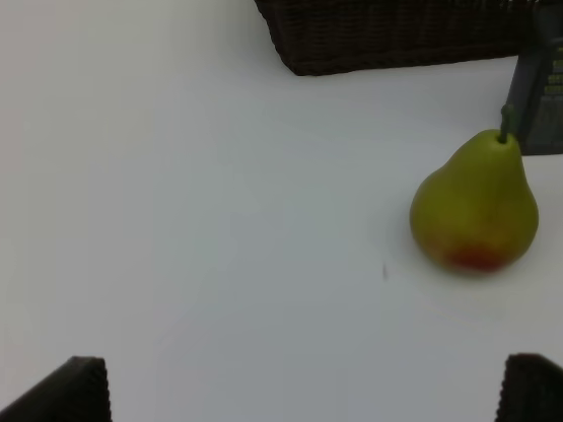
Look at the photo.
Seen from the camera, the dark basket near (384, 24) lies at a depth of 18.0 inches.
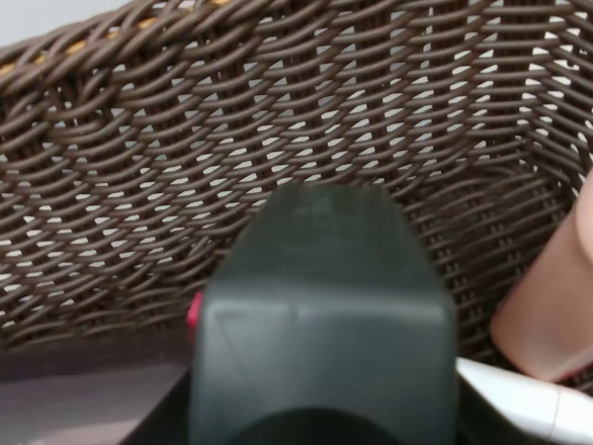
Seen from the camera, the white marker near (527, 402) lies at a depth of 6.7 inches.
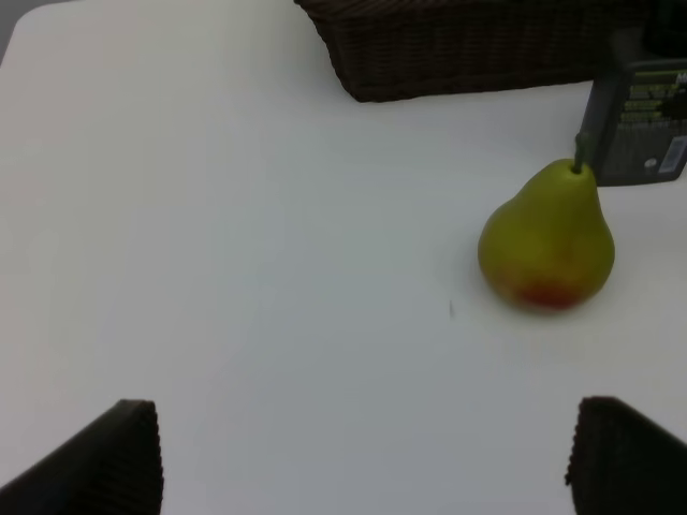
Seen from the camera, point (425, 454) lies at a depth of 12.7 inches.
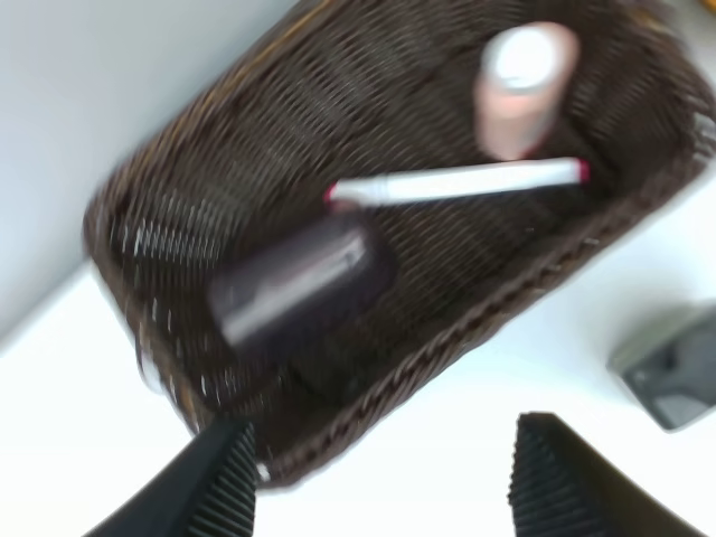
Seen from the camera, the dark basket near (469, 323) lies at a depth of 12.7 inches.
